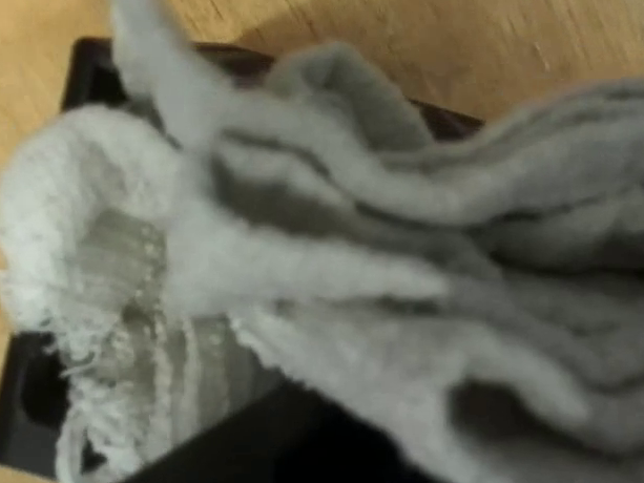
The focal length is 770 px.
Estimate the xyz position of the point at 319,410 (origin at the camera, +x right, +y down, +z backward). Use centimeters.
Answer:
(0.0, 2.3, -10.5)

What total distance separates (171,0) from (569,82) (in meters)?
0.139

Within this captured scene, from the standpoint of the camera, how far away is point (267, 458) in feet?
0.320

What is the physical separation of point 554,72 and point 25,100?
7.17 inches

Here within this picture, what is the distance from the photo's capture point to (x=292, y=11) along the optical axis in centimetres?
25.9

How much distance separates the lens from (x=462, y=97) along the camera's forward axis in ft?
0.857

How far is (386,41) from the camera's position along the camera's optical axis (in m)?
0.259

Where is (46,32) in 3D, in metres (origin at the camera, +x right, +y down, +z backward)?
(-0.093, -0.071, -0.265)

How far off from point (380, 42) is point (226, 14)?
0.053m

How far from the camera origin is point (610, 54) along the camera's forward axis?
25.6 cm

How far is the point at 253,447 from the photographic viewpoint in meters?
0.100

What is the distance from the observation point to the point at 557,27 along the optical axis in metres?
0.255

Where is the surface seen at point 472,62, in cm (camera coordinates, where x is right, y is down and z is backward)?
(5.2, -6.2, -25.9)

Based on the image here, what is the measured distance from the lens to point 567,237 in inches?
3.52

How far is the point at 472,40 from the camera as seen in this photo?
25.7 cm

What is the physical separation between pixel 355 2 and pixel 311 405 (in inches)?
7.21
